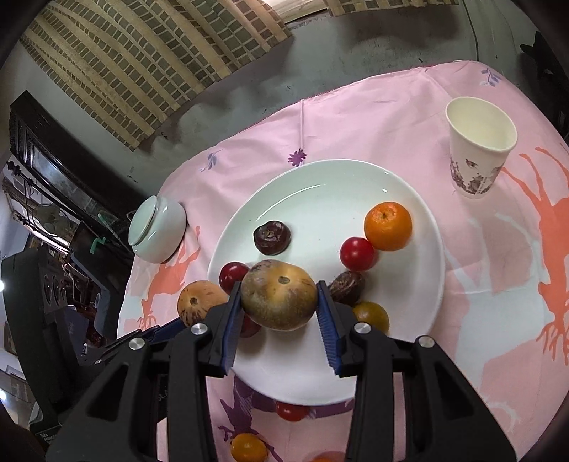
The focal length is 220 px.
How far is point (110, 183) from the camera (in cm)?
109.3
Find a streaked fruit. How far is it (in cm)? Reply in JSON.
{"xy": [199, 302], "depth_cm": 14.4}
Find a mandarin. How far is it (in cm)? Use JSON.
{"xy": [388, 226], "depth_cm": 16.8}
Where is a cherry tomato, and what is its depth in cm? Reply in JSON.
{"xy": [357, 253], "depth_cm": 18.0}
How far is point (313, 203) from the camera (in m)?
0.256
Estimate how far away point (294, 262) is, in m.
0.240
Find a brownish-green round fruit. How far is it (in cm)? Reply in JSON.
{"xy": [279, 299], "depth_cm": 9.9}
